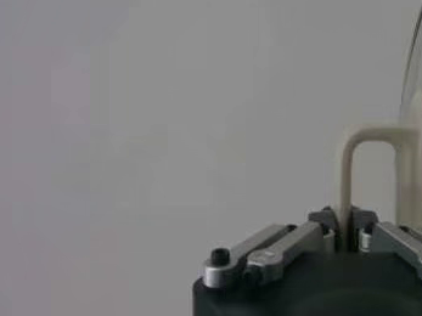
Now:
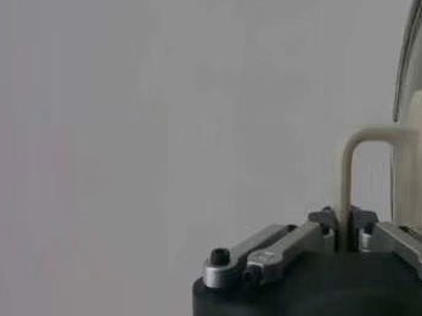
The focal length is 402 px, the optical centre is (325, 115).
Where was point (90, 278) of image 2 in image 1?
[206, 20]
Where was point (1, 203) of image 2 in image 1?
out of view
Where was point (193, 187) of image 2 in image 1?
out of view
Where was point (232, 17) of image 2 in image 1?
out of view
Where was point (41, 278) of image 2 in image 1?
[167, 21]
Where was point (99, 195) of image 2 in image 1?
out of view
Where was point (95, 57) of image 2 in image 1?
out of view
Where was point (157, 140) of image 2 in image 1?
out of view
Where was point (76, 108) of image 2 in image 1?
out of view
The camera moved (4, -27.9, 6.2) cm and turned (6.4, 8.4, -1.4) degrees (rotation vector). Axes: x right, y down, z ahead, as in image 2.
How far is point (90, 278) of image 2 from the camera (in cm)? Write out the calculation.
Same point in image 1: (206, 20)
Lens distortion: small
Corrected for the turn = (206, 20) rotated by (-6.4, -8.4, 1.4) degrees = (144, 59)
Disparity in y = 59 - 278 = -219 px
Pixels from centre = 59 - 115 = -56 px
Depth = (focal length · move down - pixels from centre · move ahead) / disparity = (402 · (-27.9) - (-56) · 6.2) / (-219) = (-11215.8 - (-347.2)) / (-219) = -10868.6 / (-219) = 49.6 cm
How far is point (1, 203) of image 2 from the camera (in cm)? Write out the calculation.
Same point in image 1: out of view, so can't triangulate
Depth by eye ≈ 48.0 cm
